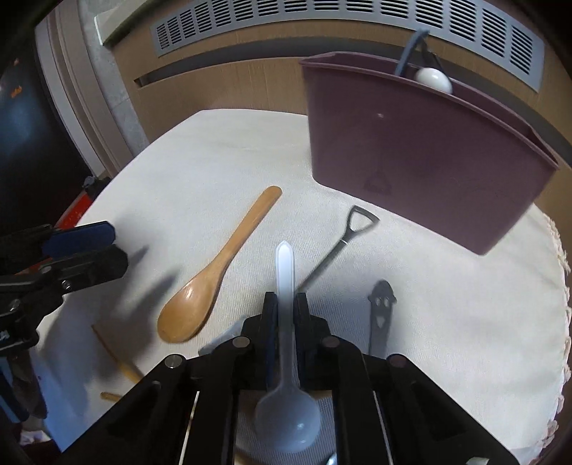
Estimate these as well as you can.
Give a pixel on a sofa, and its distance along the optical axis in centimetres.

I don't see the sofa anywhere in the frame.

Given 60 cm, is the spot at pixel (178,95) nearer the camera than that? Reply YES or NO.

YES

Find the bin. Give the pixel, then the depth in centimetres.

(422,161), 11.3 cm

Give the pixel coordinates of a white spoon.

(286,283)

